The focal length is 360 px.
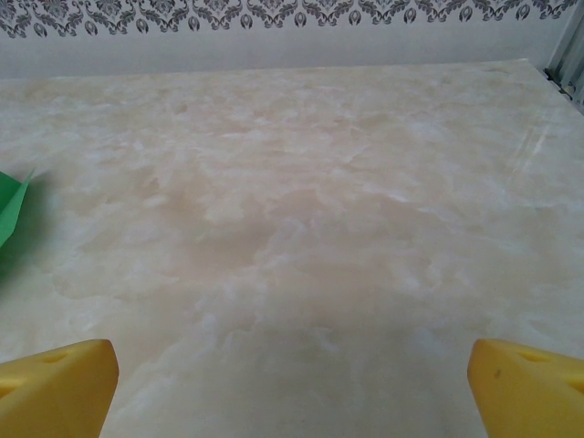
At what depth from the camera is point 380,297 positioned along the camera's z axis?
0.664 feet

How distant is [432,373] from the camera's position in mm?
172

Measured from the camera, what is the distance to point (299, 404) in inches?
6.52

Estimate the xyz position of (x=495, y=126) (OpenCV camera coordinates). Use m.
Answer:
(0.178, -0.085, 0.312)

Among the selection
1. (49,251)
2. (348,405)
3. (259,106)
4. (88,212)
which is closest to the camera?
(348,405)

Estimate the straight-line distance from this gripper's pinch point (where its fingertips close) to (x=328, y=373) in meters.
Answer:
0.092

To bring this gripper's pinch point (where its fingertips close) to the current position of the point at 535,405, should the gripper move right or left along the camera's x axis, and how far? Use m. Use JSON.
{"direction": "right", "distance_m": 0.048}

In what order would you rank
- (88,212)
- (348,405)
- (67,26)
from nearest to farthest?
(348,405)
(88,212)
(67,26)

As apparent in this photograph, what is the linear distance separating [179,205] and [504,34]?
15.80 inches

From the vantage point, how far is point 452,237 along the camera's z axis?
0.751 feet

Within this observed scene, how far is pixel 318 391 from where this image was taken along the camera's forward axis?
0.169m

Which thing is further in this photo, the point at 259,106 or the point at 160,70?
the point at 160,70

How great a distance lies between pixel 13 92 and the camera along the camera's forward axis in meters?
0.396

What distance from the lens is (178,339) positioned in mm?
190

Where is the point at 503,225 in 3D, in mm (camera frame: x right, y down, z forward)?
(139, 2, 234)

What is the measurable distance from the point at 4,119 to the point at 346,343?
397mm

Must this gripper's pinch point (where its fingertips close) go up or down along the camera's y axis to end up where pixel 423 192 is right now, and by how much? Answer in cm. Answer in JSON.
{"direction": "up", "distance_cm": 5.8}

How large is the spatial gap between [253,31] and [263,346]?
35.8 centimetres

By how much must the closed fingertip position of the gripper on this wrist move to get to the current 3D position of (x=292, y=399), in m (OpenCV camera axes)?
(-0.001, 0.047, 0.074)

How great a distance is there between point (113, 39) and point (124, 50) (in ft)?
0.050

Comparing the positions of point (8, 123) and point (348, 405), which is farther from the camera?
point (8, 123)

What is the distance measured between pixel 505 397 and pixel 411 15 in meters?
0.416

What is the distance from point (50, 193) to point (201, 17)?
0.253 metres

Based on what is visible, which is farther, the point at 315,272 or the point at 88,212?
the point at 88,212

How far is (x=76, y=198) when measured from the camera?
270 mm

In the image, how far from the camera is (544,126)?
30.9 cm

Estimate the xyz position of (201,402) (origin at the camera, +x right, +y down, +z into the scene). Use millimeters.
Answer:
(-43, 85, 168)
